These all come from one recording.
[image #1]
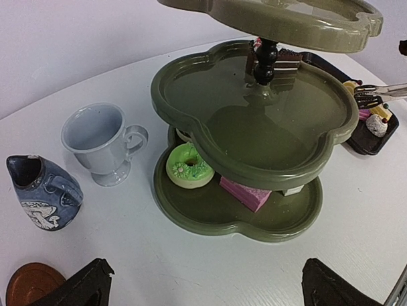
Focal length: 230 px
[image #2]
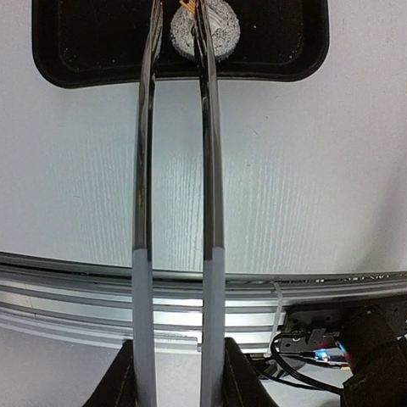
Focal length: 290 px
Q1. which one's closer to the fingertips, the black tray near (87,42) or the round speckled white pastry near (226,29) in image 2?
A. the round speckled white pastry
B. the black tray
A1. A. the round speckled white pastry

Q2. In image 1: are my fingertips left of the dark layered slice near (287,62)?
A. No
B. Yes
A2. B. Yes

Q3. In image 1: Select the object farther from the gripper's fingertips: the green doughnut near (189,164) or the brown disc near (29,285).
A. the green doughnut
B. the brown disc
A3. B. the brown disc

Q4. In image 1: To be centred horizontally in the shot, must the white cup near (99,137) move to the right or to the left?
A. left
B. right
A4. B. right

